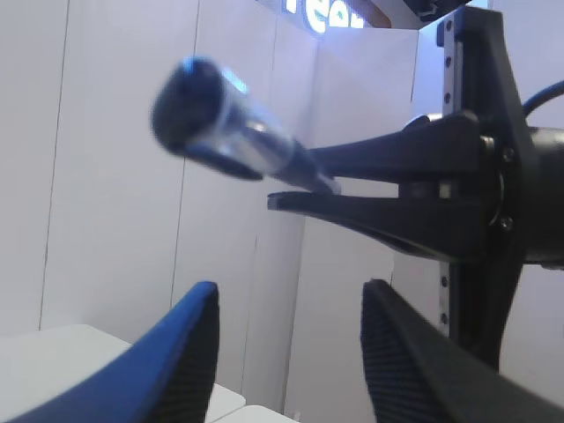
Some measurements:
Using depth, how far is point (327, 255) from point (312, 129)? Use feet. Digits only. 1.9
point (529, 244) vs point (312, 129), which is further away point (312, 129)
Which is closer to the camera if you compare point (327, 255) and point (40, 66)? point (40, 66)
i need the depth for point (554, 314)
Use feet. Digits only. 4.7
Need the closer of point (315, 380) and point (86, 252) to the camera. point (86, 252)
